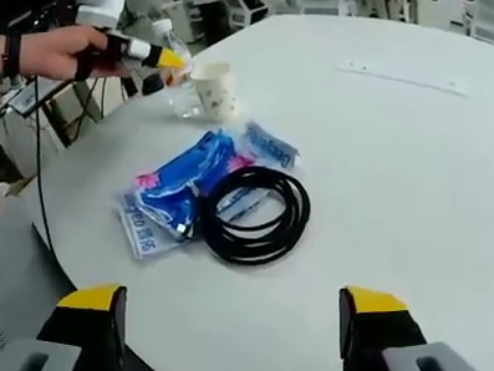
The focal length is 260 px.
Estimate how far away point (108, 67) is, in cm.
34.0
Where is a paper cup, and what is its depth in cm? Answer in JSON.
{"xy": [214, 95], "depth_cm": 38.4}
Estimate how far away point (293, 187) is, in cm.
28.2
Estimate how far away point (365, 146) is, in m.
0.30
